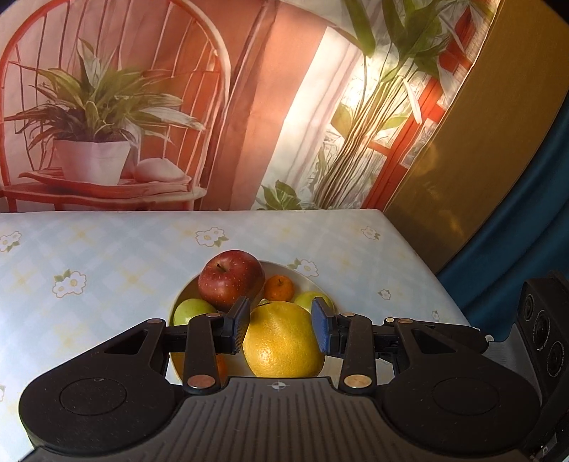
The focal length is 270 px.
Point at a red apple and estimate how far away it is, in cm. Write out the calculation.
Position in the image: (232, 275)
Edges: (199, 293), (261, 265)
Size in pixels = √((261 - 199)² + (293 - 265)²) = 68 px
True size ≈ 6.7 cm
Distance from the camera = focal length · true size / size in pixels = 270 · 6.7 / 68 = 26.6 cm
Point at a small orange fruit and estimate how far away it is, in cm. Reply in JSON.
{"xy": [279, 288], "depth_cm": 29.6}
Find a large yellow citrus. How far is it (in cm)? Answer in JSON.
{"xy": [279, 344], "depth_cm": 13.8}
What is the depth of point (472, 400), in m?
0.04
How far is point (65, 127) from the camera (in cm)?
28.0
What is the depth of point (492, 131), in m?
0.48
